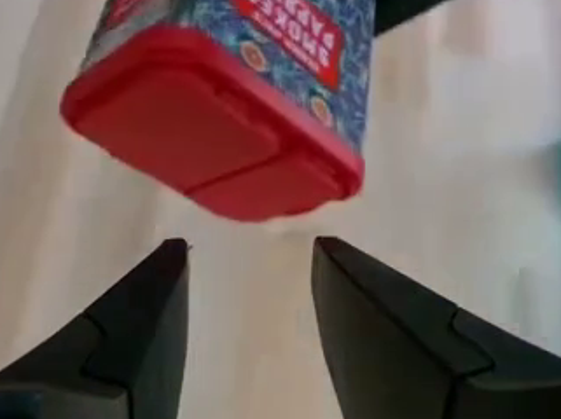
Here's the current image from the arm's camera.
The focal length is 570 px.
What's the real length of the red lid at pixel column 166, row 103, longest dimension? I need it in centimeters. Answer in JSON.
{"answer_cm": 6.1}
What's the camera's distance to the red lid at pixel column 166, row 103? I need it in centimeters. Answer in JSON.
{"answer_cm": 12.1}
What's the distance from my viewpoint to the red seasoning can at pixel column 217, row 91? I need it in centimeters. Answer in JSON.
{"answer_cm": 11.5}
